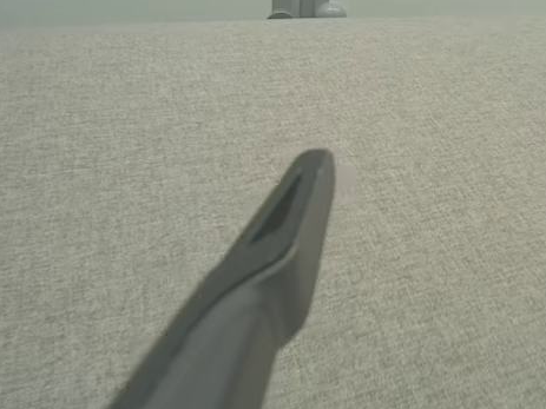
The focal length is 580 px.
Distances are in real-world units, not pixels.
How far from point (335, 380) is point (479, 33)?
27.0 centimetres

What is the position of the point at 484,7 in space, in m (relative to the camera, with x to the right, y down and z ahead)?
(0.275, -0.262, 0.707)

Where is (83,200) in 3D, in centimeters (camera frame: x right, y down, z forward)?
(-6.6, -0.2, 23.2)

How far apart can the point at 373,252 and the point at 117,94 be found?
14.6cm

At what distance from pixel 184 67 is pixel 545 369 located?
8.86 inches

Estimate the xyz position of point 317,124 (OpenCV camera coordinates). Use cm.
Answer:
(2.1, -3.7, 27.1)

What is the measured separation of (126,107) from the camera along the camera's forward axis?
0.913 feet

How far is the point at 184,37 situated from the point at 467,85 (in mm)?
163

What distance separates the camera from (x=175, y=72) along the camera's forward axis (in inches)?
12.03

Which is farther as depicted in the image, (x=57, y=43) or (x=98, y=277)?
(x=57, y=43)

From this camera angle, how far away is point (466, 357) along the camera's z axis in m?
0.181

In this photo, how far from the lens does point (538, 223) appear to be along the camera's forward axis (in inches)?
8.74

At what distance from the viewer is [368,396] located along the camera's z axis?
0.571 ft

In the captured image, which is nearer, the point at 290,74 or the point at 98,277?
the point at 98,277

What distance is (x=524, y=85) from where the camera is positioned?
308 millimetres

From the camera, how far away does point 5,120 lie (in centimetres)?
26.9

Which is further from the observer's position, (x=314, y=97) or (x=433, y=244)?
(x=314, y=97)

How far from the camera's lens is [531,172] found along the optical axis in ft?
0.807

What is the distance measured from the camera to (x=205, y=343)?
0.258 ft

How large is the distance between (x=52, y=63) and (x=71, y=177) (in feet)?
0.317

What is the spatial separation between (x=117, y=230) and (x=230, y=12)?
1.653 feet
